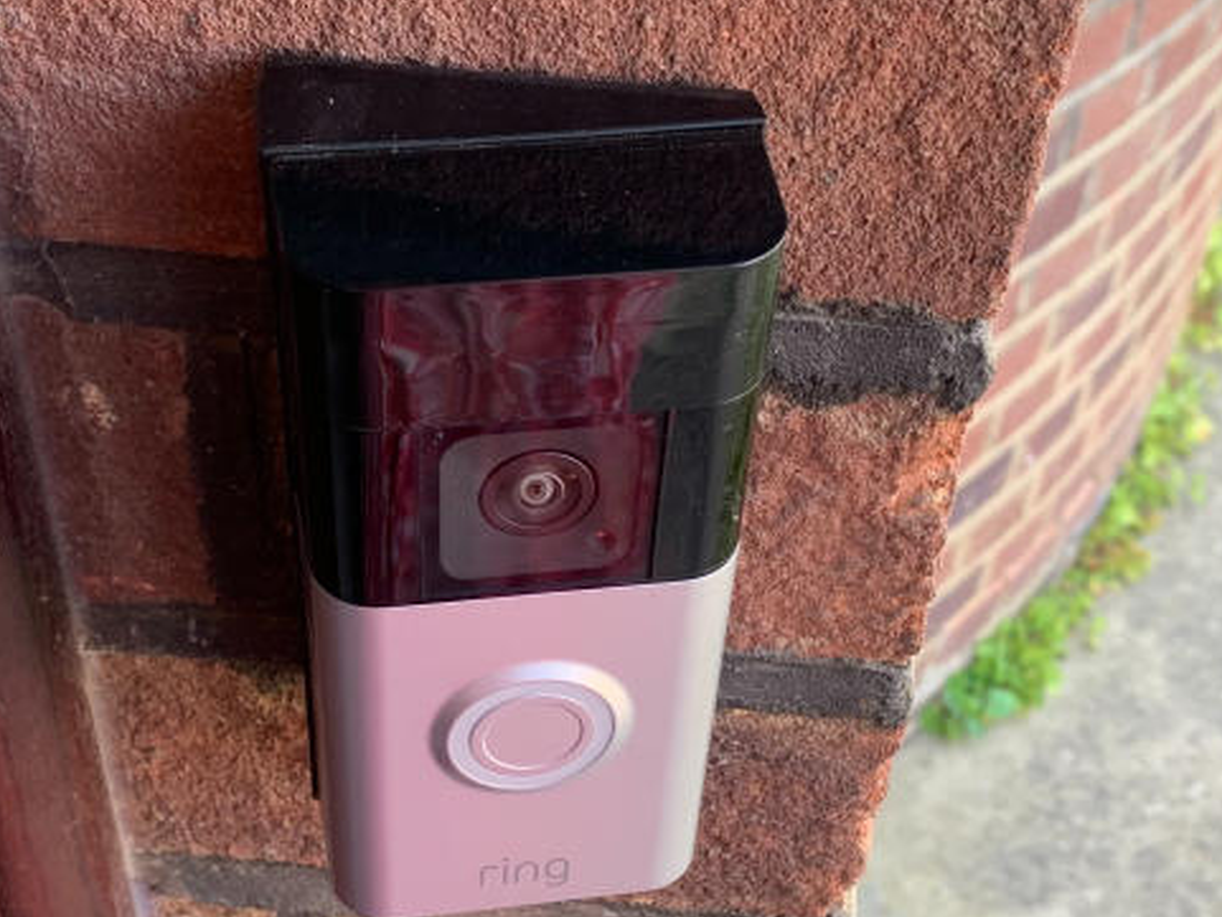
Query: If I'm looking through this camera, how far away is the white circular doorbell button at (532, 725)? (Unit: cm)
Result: 37.3
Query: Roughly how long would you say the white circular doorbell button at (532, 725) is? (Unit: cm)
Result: 2.8
